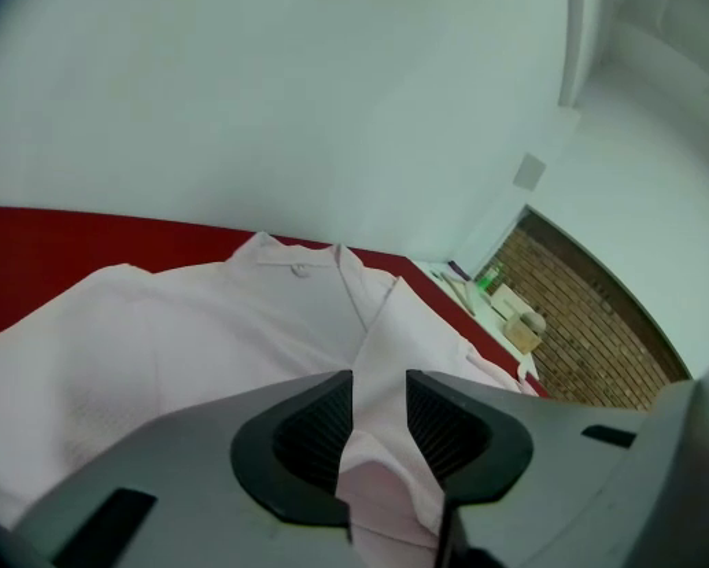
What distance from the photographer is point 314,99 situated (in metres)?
0.220

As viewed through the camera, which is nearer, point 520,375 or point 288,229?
point 288,229

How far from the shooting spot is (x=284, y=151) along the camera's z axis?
25.5cm

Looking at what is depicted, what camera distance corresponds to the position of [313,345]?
0.197 metres

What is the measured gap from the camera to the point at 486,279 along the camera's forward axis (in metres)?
1.132

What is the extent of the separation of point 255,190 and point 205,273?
0.496ft

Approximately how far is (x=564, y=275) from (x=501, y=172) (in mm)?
910

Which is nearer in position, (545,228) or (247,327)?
(247,327)

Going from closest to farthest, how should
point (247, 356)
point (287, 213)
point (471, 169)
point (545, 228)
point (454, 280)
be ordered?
point (247, 356), point (287, 213), point (471, 169), point (454, 280), point (545, 228)

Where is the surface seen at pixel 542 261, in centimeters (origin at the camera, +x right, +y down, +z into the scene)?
(131.2, -14.6, 111.9)

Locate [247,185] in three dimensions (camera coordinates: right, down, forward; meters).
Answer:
(-0.152, -0.134, 0.259)

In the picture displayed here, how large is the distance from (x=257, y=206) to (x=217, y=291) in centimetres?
16.9

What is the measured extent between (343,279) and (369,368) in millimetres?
173

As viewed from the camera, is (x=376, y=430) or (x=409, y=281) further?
(x=409, y=281)

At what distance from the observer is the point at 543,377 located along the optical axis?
110.3 cm

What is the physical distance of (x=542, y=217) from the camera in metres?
1.008

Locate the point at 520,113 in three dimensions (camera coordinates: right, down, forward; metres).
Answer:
(0.644, -0.679, 0.516)

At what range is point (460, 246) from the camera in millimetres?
1188

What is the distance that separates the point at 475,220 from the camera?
103.5 centimetres

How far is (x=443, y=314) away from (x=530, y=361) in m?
0.459

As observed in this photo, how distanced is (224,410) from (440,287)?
2.278 ft

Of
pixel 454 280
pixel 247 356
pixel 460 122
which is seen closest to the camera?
pixel 247 356

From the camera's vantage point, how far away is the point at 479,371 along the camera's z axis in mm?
327
